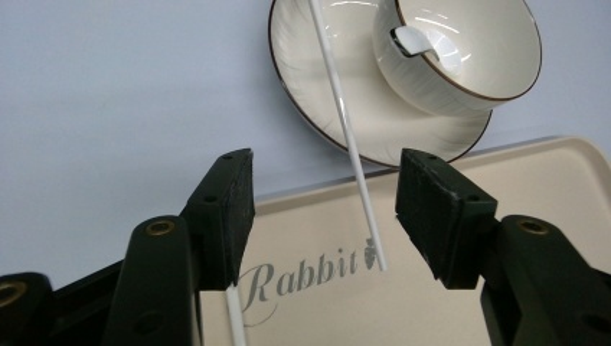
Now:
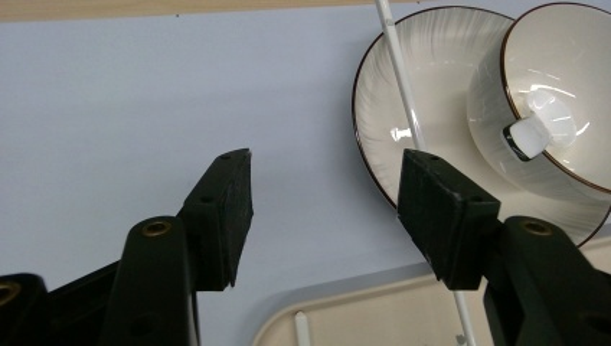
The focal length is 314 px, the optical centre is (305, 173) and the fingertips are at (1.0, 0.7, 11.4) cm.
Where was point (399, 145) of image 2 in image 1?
[316, 74]
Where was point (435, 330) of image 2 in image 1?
[348, 235]
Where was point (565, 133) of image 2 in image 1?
[455, 64]
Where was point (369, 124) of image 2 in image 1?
[286, 53]
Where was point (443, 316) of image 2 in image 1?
[354, 222]
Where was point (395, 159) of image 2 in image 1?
[314, 87]
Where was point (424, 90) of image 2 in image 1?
[334, 26]
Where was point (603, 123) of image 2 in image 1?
[478, 47]
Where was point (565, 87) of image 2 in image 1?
[451, 24]
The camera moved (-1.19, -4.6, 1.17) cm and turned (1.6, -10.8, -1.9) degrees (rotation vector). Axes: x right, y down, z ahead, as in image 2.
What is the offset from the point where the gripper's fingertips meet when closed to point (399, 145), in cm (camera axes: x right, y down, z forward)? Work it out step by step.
Same point in image 1: (316, 74)
Lens distortion: small
Corrected for the turn = (316, 74) rotated by (-1.6, 10.8, 1.9) degrees = (379, 83)
Disparity in y = 83 - 145 = -62 px
Pixels from centre = 83 - 173 = -90 px
Depth = (focal length × move down - pixels from centre × move ahead) / disparity = (314 × (-4.6) - (-90) × 1.17) / (-62) = (-1444.4 - (-105.3)) / (-62) = -1339.1 / (-62) = 21.6 cm
Right of the camera = (x - centre x) × depth / focal length = (399 - 305) × 21.6 / 314 = 6.5 cm
Down from the camera = (y - centre y) × depth / focal length = (145 - 173) × 21.6 / 314 = -1.9 cm
Offset = (right, down, depth) - fingertips = (6.5, -1.9, 21.6) - (1.0, 0.7, 11.4) = (5.5, -2.6, 10.2) cm
Would closing now pinch that exact spot? no
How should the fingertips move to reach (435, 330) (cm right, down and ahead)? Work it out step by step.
Same point in image 1: (348, 235)
Lens distortion: small
Corrected for the turn = (348, 235) rotated by (-1.6, 10.8, 1.9) degrees = (409, 250)
Disparity in y = 250 - 330 = -80 px
Pixels from centre = 250 - 173 = 77 px
Depth = (focal length × move down - pixels from centre × move ahead) / disparity = (314 × (-4.6) - 77 × 1.17) / (-80) = (-1444.4 - 90.09) / (-80) = -1534.49 / (-80) = 19.2 cm
Right of the camera ≈ 8.0 cm
Down from the camera ≈ 9.8 cm
Offset = (right, down, depth) - fingertips = (8.0, 9.8, 19.2) - (1.0, 0.7, 11.4) = (7.0, 9.1, 7.8) cm
Would closing now pinch that exact spot? no
